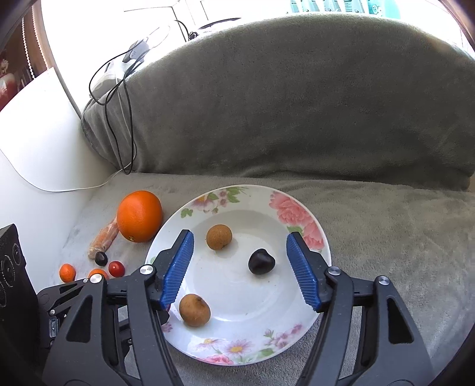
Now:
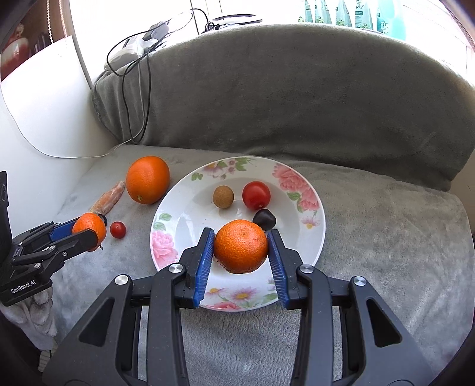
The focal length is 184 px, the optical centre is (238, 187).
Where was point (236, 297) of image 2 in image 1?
[230, 351]
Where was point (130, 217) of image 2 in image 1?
[128, 254]
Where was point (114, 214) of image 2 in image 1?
[113, 250]
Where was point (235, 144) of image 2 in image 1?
[230, 166]
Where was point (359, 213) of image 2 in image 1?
[373, 239]
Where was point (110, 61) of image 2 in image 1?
[93, 89]
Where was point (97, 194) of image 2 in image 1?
[97, 227]
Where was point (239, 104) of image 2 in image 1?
[226, 122]
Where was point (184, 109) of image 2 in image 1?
[170, 133]
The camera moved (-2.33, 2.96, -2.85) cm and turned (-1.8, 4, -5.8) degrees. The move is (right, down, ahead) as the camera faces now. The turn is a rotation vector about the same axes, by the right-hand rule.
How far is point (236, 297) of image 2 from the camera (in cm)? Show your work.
In image 1: (230, 351)
Lens distortion: too large to triangulate
Depth by eye: about 12.7 cm
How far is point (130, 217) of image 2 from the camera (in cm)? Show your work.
In image 1: (128, 254)
Lens distortion: too large to triangulate
Depth by eye: about 24.0 cm
